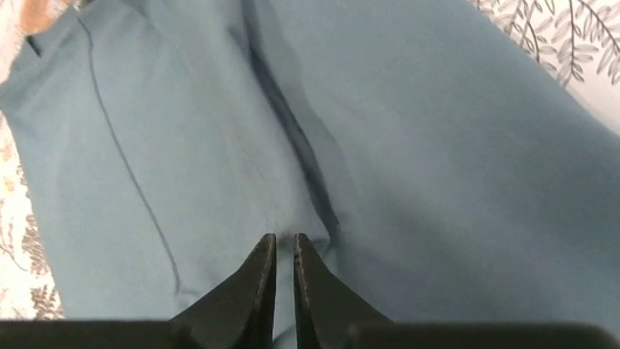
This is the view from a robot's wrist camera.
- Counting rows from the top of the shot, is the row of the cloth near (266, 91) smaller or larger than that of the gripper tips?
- Smaller.
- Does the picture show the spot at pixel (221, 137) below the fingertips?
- No.
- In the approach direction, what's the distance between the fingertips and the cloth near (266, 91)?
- Approximately 8.9 centimeters.
